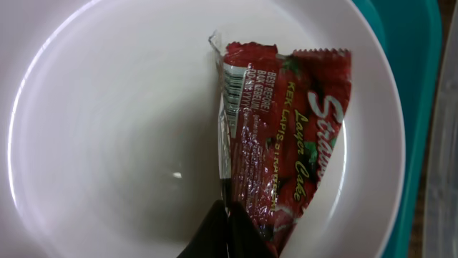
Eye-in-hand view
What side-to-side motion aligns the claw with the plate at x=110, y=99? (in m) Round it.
From here, 0.06m to the left.
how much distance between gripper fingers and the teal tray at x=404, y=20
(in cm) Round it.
About 13cm from the teal tray at x=404, y=20.
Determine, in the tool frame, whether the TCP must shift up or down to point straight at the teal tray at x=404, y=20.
Go up.
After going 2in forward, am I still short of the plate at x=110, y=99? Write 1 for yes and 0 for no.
0
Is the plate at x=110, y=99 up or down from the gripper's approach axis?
Go up.
